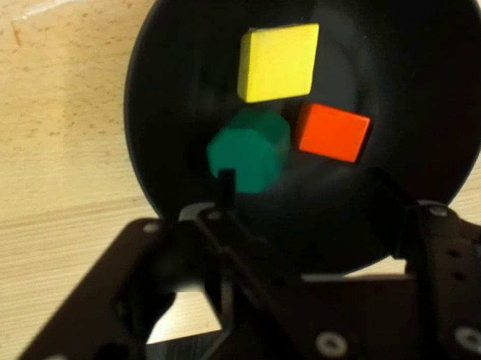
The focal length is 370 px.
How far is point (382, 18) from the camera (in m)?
0.201
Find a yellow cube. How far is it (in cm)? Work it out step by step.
Location: (280, 63)
Edges: (274, 27), (282, 99)
Apparent size = √((282 − 274)² + (99 − 27)²) = 72 px
Actual size ≈ 3.4 cm
Depth = focal length × actual size ÷ apparent size = 370 × 3.4 ÷ 72 = 17.5 cm
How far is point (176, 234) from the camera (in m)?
0.118
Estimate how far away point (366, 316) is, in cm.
8.3
